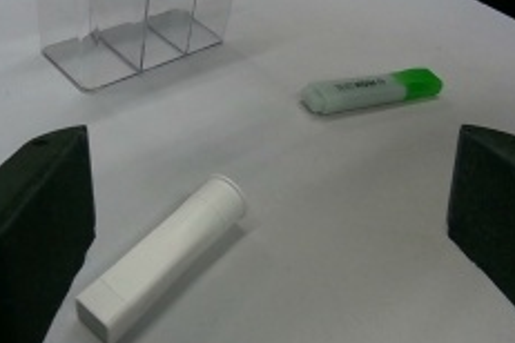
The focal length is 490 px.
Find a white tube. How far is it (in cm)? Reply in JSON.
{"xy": [163, 257], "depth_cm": 20.4}
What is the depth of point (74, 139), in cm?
8.9
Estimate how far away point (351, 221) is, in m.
0.267
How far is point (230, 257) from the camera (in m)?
0.235
